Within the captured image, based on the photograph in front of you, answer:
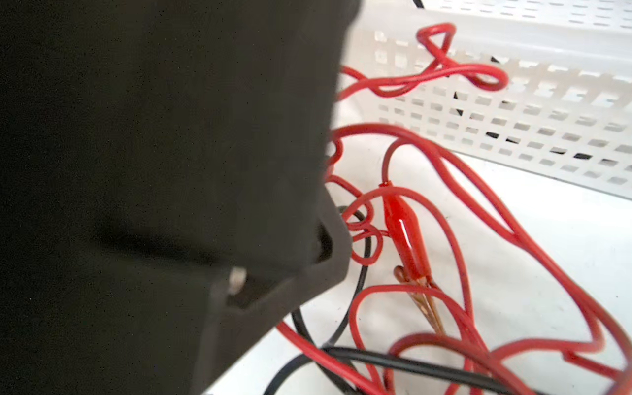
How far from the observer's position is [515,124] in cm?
18.5

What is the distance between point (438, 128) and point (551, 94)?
0.208 feet

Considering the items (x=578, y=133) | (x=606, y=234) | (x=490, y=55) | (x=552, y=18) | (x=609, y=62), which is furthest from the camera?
(x=552, y=18)

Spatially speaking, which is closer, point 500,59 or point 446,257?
point 500,59

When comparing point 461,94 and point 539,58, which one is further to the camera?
point 461,94

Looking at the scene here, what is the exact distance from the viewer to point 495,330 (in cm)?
17.6

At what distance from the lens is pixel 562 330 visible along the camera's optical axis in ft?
0.569

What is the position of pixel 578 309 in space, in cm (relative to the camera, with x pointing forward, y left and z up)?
(17.8, -12.9, -5.3)

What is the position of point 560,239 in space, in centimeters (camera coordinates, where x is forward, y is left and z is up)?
(19.9, -13.3, -2.3)

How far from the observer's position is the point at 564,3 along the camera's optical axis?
11.79 inches

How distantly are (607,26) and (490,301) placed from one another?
0.753 feet

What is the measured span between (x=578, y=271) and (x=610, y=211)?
0.043 metres

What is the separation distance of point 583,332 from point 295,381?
0.142 metres

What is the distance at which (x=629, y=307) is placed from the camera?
0.178 metres

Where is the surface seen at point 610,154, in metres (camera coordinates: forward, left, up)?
(0.177, -0.138, 0.018)

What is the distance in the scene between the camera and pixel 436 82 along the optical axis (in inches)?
7.08

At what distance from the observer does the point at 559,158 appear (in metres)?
0.196

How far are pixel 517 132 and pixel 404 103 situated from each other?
60 mm

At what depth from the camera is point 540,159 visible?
0.670ft

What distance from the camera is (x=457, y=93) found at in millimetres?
181

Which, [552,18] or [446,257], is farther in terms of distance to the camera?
[552,18]

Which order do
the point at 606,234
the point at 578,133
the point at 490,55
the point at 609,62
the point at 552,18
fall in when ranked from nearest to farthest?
1. the point at 609,62
2. the point at 490,55
3. the point at 578,133
4. the point at 606,234
5. the point at 552,18

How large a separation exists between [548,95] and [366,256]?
0.110 meters
